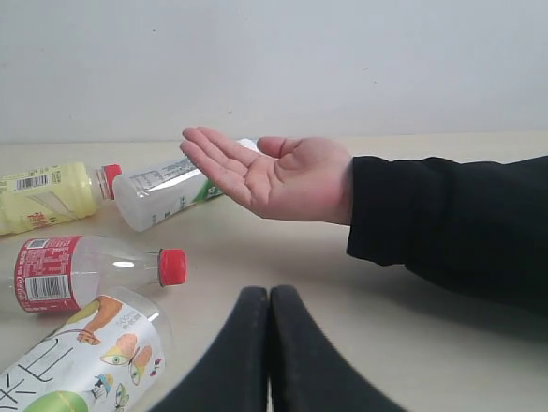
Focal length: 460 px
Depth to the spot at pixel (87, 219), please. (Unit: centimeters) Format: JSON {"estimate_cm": 53.6}
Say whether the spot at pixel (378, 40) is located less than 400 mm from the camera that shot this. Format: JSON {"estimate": false}
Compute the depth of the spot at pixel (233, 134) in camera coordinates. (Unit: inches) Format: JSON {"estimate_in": 27.9}
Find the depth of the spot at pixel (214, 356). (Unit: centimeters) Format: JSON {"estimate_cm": 8.4}
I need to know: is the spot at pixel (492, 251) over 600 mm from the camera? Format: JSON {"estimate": false}
